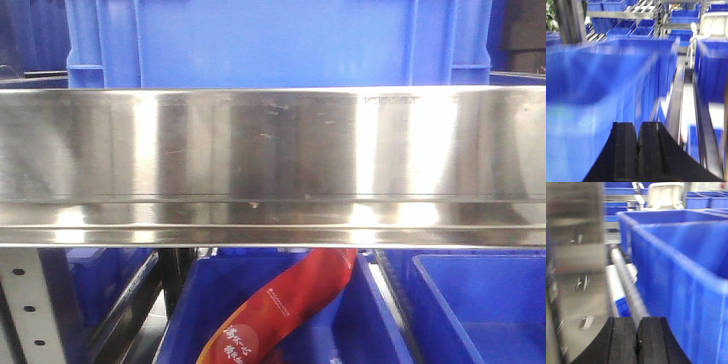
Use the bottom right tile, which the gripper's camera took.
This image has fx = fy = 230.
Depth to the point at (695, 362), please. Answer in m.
approximately 0.286 metres
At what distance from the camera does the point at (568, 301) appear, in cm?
approximately 21.7 centimetres
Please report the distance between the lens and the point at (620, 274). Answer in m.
approximately 0.680 metres
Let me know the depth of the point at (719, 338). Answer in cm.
approximately 22.7 centimetres
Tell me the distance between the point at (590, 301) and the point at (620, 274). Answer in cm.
approximately 45.9 centimetres
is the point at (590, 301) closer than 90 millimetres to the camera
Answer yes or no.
no
